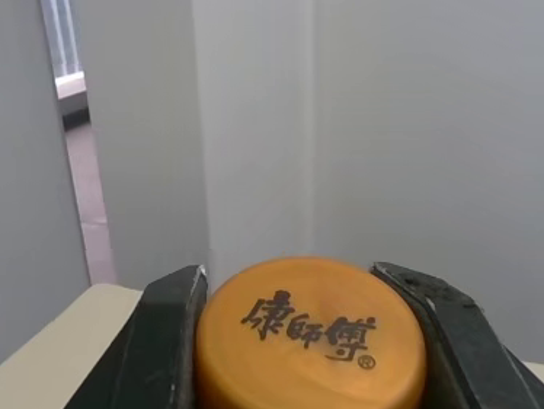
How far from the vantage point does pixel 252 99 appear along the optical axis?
80.7 cm

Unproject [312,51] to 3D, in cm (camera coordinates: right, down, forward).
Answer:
(6.1, -23.0, 88.1)

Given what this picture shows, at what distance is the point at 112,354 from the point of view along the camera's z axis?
0.067 m

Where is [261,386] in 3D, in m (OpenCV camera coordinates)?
(-0.001, 0.021, 0.064)

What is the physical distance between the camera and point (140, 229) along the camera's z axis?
84.0 cm

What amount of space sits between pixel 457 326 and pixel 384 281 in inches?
0.66

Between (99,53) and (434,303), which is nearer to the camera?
(434,303)

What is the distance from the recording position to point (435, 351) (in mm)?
70

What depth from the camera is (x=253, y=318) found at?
0.073 metres

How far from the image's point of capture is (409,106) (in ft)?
2.743

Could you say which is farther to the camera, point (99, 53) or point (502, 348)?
point (99, 53)

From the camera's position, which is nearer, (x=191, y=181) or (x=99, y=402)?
(x=99, y=402)

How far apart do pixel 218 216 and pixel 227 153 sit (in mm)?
87

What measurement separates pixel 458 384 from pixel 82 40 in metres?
0.775

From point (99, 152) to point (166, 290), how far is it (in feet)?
2.516

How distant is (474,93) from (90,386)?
0.819m

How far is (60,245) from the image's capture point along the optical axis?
0.856 metres

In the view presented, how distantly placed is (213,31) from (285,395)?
69.9 centimetres

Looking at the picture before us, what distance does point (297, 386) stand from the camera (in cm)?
6.4

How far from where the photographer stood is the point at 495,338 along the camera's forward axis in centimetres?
7.0

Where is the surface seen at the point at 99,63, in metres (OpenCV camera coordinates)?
(-0.227, -0.186, 0.751)
